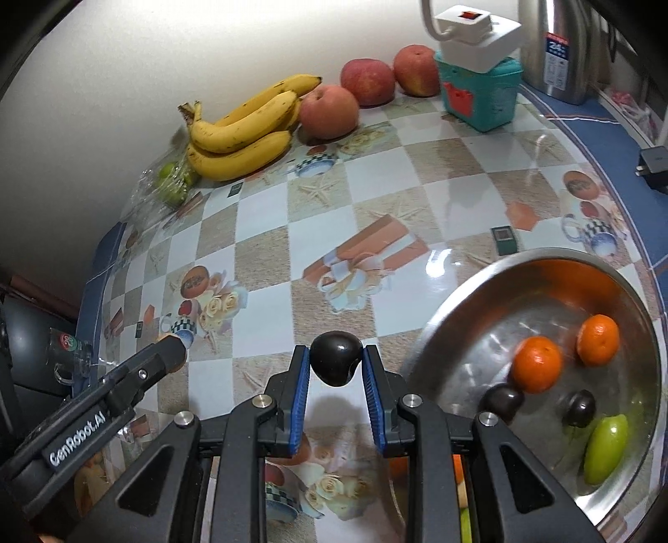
Not the pixel distance, the real one: how far is the bagged green fruits at [173, 182] from the bananas at [242, 134]? Roughly is fine. -> about 15 centimeters
Depth reading at the dark glossy fruit at [336, 364]? Roughly is fine. -> about 11 centimeters
Tell me the distance from the viewpoint to the bananas at [242, 134]. Roughly is fine. -> about 26 centimeters
What is the depth value of the bagged green fruits at [173, 182]? Roughly is fine. -> about 32 centimeters
What's the z-distance of the surface at [401, 237] from the camera? Roughly is fine. -> about 20 centimeters
